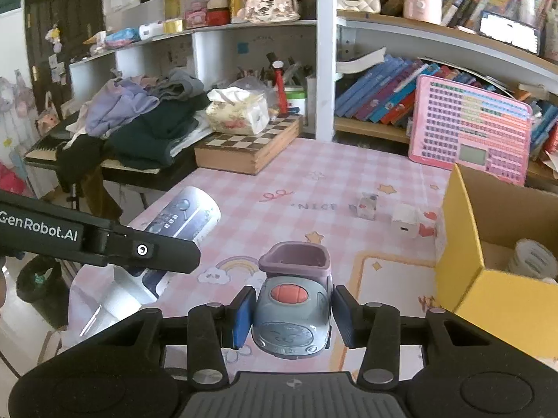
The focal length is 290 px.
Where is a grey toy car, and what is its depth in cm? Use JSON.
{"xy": [290, 314], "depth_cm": 11.7}
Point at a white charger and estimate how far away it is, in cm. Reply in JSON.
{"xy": [405, 218], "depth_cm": 40.0}
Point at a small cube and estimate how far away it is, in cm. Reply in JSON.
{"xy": [367, 206], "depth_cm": 44.3}
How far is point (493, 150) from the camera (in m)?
0.55
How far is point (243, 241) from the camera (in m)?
0.40
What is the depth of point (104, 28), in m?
0.97
